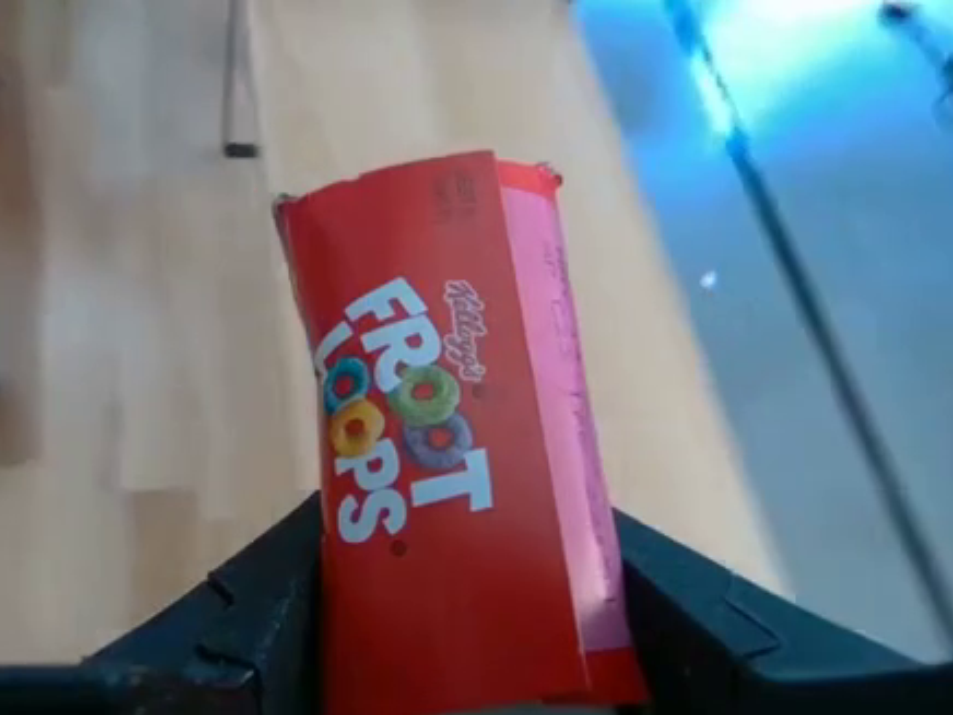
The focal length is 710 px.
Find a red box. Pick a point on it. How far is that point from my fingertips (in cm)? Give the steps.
Where the fingertips would meet: pixel (458, 516), depth ≈ 10.9 cm
Red box: pixel (475, 626), depth ≈ 6.8 cm
Ahead = object depth - fingertip depth = 6.8 - 10.9 = -4.1 cm
Right of the fingertips ≈ -0.2 cm
Down from the fingertips ≈ 0.4 cm
Distance = √(ahead² + right² + down²) = √((-4.1)² + (-0.2)² + 0.4²) = 4.1 cm
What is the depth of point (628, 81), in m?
2.048
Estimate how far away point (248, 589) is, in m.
0.072
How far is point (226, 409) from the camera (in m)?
0.425
